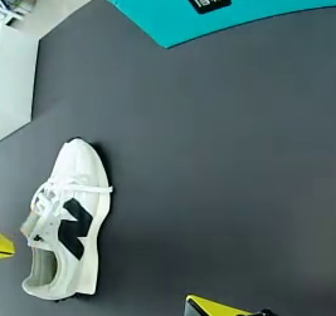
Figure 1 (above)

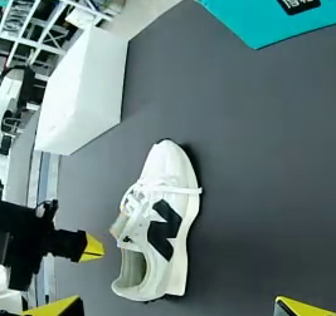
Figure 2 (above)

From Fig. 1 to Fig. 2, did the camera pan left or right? left
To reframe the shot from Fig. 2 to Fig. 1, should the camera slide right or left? right
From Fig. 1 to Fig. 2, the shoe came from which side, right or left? left
